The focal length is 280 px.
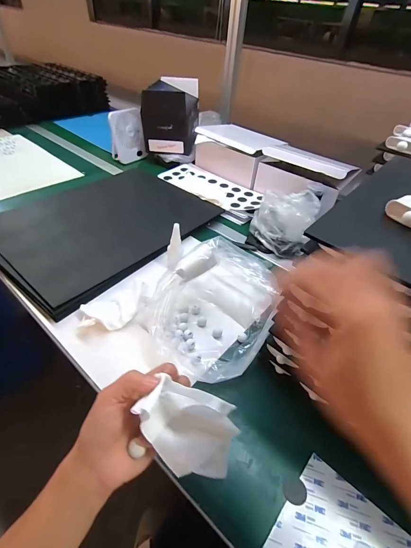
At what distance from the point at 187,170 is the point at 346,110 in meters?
0.918

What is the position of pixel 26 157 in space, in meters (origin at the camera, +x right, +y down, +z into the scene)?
(-0.635, -0.412, 0.995)

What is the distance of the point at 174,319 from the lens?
50.8 cm

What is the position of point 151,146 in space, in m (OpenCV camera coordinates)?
(-0.191, -0.449, 0.988)

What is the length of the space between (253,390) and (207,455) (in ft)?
0.564

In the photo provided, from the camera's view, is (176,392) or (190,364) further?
(190,364)

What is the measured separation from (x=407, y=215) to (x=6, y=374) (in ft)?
4.802

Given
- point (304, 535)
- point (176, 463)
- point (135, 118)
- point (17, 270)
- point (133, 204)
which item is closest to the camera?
point (176, 463)

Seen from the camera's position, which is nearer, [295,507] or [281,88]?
[295,507]

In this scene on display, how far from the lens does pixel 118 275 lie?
597mm

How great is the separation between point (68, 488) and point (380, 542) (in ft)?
1.137

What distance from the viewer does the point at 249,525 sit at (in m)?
0.320

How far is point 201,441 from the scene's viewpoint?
0.273 metres

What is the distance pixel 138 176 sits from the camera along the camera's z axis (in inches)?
35.78

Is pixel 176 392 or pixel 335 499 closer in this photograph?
pixel 176 392

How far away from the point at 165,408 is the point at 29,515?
162 mm

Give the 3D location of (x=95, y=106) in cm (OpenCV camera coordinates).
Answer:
(-55.4, -84.3, 141.5)

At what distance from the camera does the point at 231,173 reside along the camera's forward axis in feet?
3.233

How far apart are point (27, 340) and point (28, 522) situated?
1.112 meters

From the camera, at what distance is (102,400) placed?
0.866 feet

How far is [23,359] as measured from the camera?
1217 millimetres

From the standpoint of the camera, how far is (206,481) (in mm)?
346

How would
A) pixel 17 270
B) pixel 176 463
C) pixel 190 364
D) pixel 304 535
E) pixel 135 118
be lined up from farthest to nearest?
pixel 135 118
pixel 17 270
pixel 190 364
pixel 304 535
pixel 176 463
